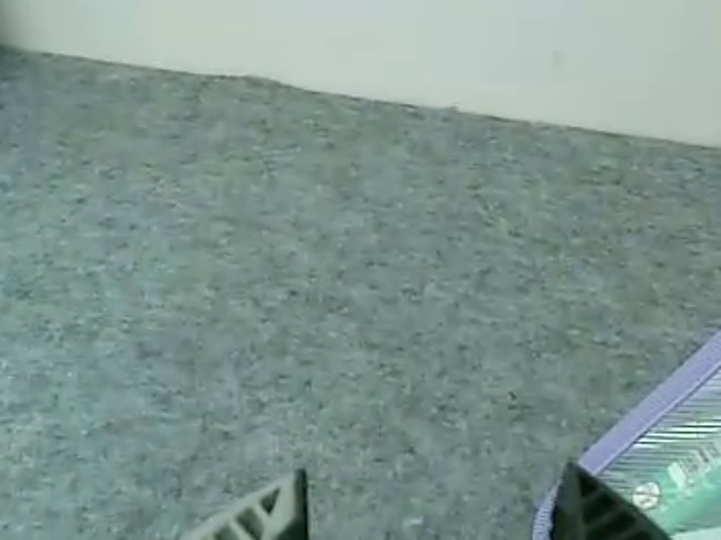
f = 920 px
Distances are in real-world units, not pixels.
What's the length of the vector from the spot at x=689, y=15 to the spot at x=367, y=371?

approx. 26.4 centimeters

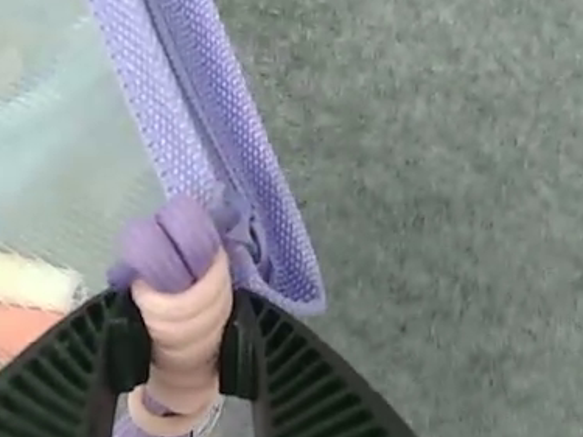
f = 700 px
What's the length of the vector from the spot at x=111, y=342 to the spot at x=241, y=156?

approx. 5.1 centimeters

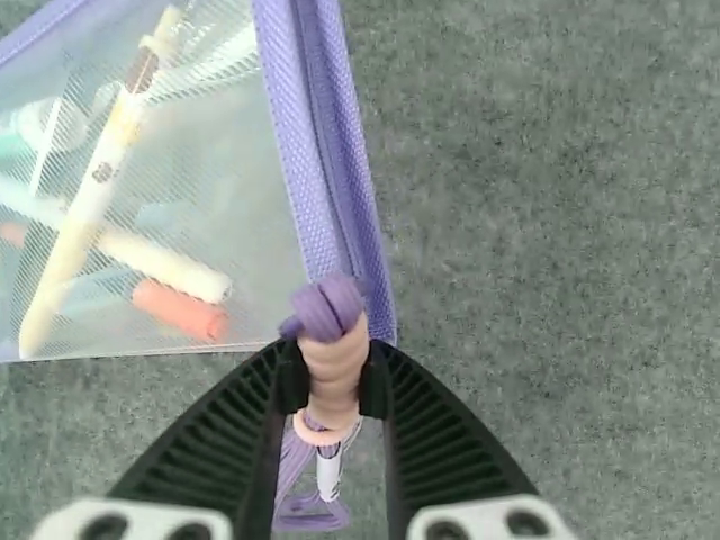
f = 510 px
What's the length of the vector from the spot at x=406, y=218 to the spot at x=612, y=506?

approx. 19.1 centimeters

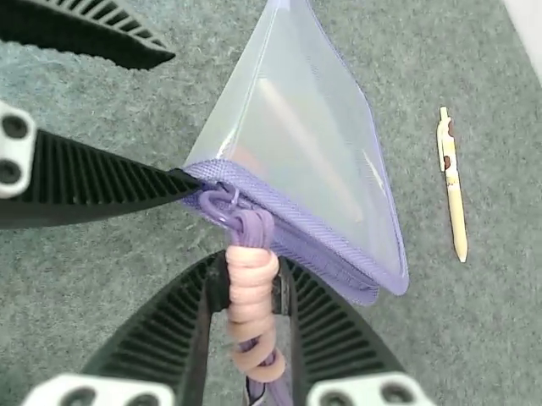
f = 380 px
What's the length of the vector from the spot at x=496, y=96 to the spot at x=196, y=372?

approx. 41.0 centimeters

